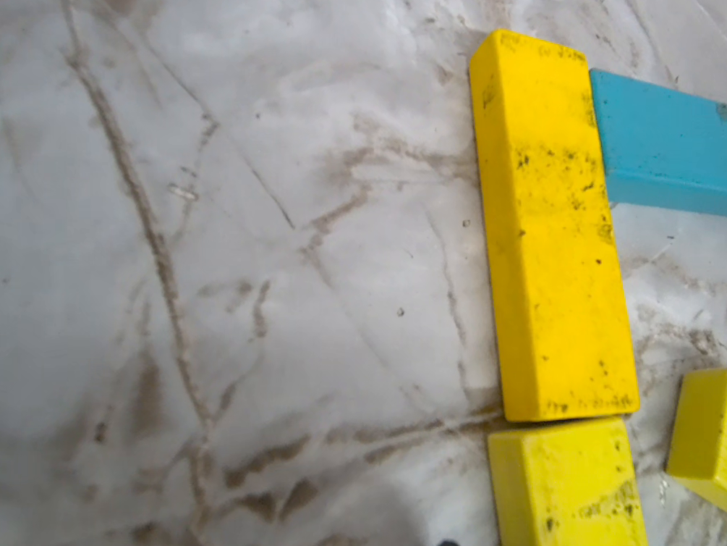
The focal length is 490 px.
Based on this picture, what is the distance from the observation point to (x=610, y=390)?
105 millimetres

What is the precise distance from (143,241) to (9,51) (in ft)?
0.132

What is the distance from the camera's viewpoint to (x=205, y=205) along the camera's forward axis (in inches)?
4.05

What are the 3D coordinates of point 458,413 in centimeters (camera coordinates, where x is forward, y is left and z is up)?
(10.8, -2.2, -3.0)

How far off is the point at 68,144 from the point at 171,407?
0.050 metres

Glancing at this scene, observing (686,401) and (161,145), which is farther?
(686,401)

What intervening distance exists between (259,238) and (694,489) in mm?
125

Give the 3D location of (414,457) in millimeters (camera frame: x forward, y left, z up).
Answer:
(103, -11, -37)

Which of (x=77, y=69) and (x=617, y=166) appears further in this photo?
(x=617, y=166)

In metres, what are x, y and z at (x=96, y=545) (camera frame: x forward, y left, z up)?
(0.083, 0.044, -0.042)

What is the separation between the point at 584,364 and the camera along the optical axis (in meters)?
0.105

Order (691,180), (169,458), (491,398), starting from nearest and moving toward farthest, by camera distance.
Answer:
(169,458), (491,398), (691,180)

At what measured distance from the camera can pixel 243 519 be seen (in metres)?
0.090

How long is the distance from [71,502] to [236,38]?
0.301 ft

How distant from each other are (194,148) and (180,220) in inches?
0.59

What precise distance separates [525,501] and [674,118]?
0.363 ft

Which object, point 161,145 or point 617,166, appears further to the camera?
point 617,166

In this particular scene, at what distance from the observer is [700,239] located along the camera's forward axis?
0.489 feet

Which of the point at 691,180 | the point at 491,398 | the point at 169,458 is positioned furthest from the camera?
the point at 691,180

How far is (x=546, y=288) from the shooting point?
10.7 cm

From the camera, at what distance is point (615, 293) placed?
0.370 feet

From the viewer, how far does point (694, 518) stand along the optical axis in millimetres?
122

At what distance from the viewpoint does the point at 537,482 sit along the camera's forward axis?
95 millimetres
